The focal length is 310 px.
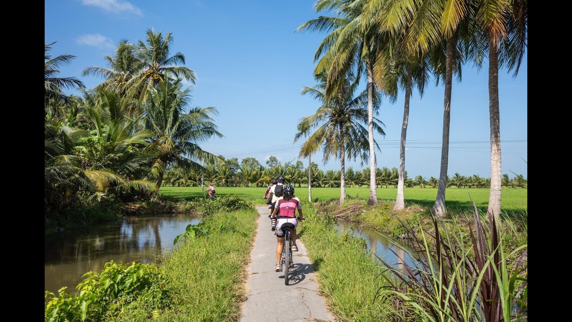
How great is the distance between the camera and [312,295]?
15.1 ft

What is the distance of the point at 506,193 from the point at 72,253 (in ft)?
91.4

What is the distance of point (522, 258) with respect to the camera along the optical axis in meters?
2.31

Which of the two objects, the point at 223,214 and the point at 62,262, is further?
the point at 223,214

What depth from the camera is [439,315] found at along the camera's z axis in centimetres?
243

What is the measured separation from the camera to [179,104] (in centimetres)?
2361

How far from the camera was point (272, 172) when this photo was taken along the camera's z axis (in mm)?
57125

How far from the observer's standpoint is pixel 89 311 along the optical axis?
362 cm

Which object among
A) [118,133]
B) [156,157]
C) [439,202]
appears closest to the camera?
[439,202]

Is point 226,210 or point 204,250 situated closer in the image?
point 204,250

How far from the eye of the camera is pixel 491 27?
7.80 meters

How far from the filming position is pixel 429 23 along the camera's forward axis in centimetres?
940

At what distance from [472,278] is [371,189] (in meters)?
15.0

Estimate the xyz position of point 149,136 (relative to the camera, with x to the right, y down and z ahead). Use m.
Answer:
(-8.99, -1.60, 20.42)

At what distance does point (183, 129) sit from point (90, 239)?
13130mm

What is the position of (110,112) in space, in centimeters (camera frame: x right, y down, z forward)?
(-1038, -290, 1836)

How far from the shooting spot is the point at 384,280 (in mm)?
4691

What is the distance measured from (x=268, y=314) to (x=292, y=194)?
2122 millimetres

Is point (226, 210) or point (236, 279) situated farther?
point (226, 210)

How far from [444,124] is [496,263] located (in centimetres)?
1100

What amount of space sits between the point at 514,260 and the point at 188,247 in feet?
21.1

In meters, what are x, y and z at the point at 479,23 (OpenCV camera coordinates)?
(5.79, -4.12, 9.27)

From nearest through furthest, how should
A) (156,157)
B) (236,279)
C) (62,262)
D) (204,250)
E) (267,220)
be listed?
(236,279) < (204,250) < (62,262) < (267,220) < (156,157)
